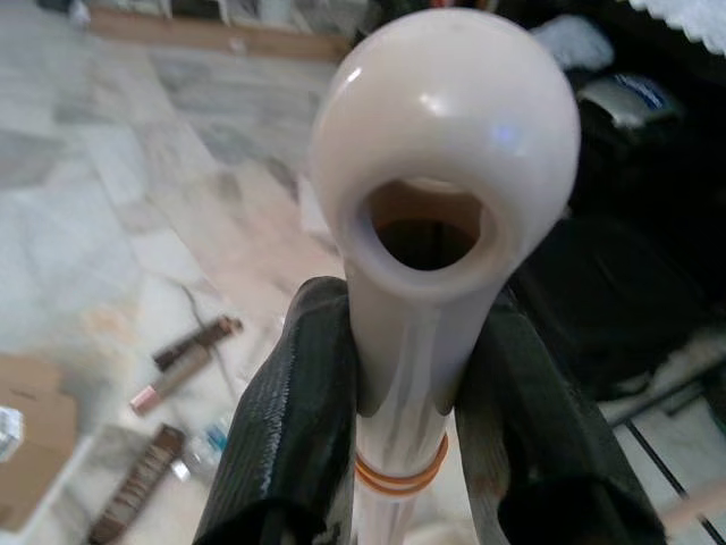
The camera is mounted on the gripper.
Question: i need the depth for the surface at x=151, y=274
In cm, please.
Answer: Approx. 97.9 centimetres.

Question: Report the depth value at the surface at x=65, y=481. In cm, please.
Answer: Approx. 69.7 centimetres.

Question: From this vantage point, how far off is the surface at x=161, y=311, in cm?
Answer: Approx. 92.6 centimetres.

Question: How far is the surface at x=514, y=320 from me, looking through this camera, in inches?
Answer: Approx. 3.0 inches.

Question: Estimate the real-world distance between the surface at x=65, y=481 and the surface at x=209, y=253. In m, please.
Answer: Approx. 0.514 metres.

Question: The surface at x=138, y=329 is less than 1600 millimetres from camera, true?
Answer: Yes.

